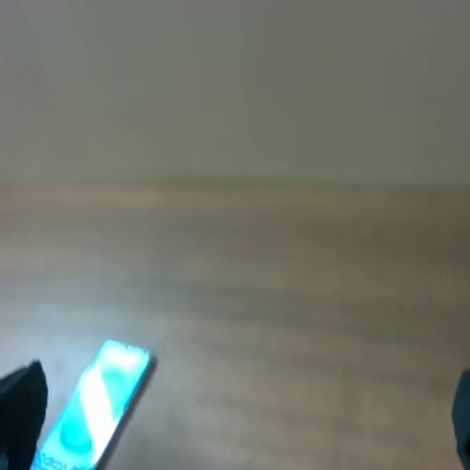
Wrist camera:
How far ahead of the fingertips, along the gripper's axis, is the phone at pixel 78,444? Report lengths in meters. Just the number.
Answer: 0.225
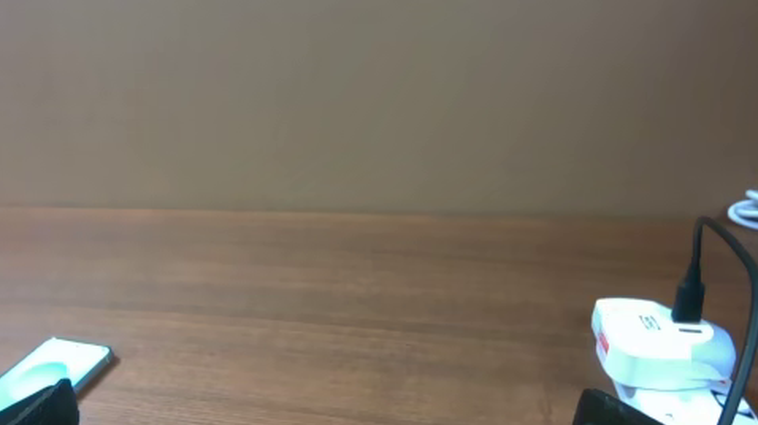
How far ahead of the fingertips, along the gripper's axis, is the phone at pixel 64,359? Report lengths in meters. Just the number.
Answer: 0.247
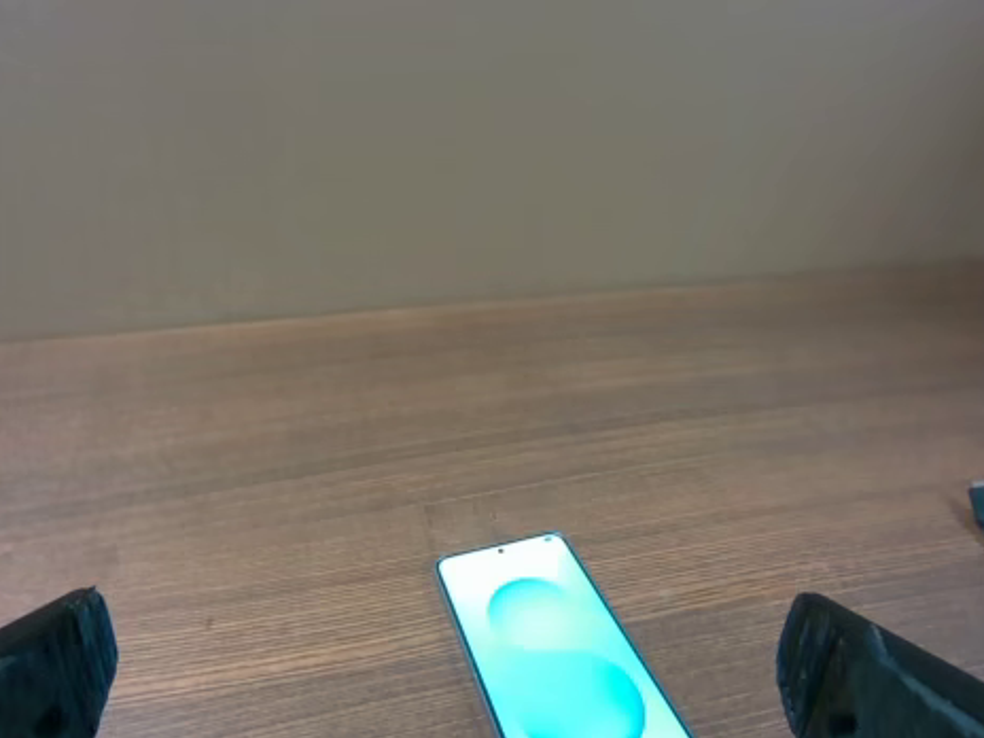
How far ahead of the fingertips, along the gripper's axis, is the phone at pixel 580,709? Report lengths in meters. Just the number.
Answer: 0.115
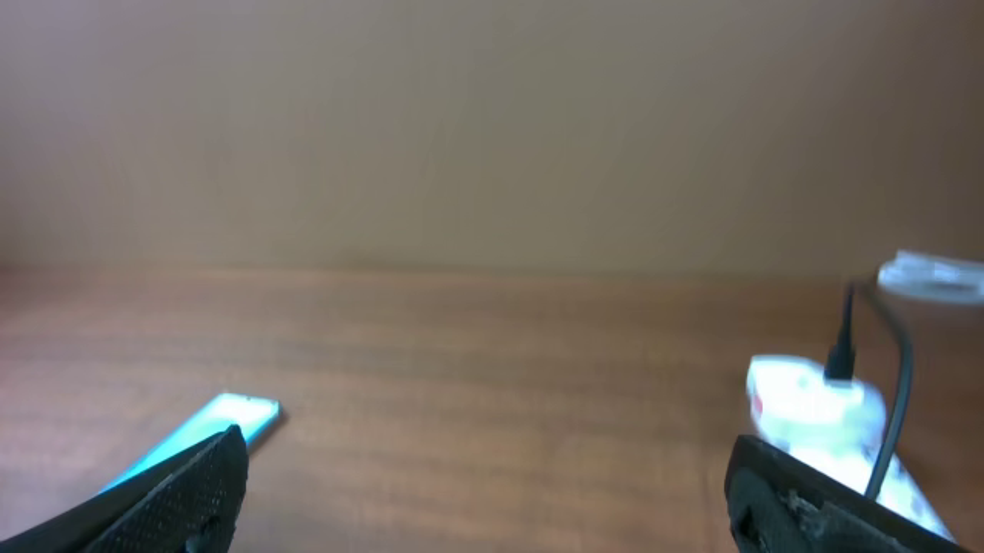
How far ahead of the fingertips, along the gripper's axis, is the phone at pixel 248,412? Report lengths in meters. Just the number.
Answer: 0.249
